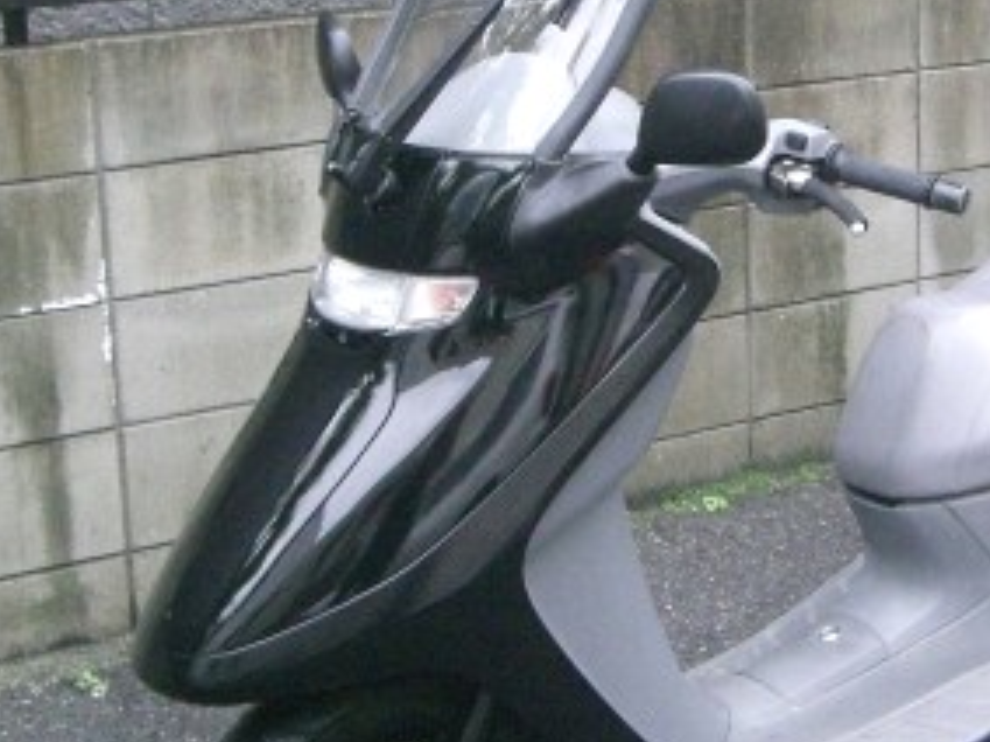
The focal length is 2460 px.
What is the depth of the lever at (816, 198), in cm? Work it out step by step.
Opposite edges: (767, 170), (868, 222)
Real size ≈ 11.1 cm
Apparent size = √((868 − 767)² + (222 − 170)²) = 114 px
Depth = focal length × real size / apparent size = 2460 × 11.1 / 114 = 239.5 cm
